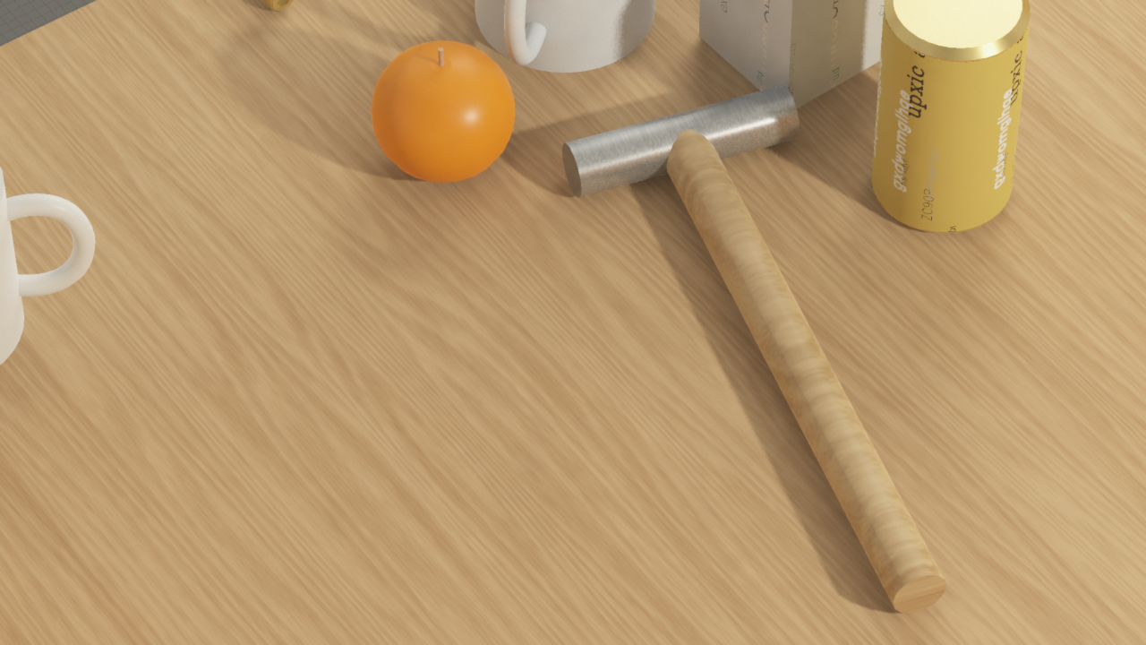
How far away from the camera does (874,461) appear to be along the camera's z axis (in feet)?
6.20

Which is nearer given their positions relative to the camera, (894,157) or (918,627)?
(918,627)

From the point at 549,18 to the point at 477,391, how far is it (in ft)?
0.68

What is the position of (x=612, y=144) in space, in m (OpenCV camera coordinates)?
(0.019, -0.083, 2.013)

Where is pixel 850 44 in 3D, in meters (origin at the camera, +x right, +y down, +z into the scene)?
(0.133, -0.133, 2.058)

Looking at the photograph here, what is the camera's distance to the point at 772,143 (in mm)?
2037

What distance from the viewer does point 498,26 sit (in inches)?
81.76

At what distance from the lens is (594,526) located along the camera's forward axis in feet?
6.22

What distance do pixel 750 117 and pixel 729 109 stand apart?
0.43 inches

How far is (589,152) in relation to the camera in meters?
2.01

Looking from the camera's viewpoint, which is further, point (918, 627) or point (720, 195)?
point (720, 195)

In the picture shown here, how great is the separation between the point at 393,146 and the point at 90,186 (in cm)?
14.8

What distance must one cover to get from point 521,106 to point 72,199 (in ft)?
0.72

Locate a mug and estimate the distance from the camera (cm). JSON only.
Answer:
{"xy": [41, 281], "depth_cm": 195.8}

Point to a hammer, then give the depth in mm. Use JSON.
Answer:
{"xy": [768, 308], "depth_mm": 1947}

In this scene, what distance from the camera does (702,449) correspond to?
1.93 m

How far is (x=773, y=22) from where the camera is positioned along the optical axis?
2.03 m

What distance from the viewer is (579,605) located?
1867 mm
